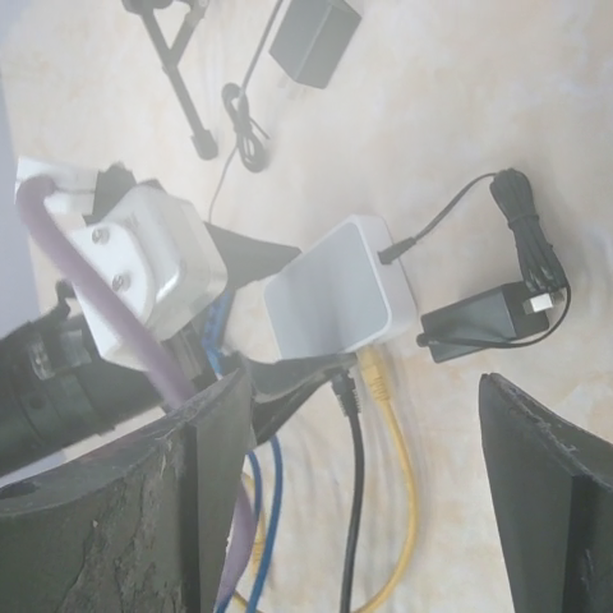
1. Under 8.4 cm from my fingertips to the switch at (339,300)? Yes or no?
no
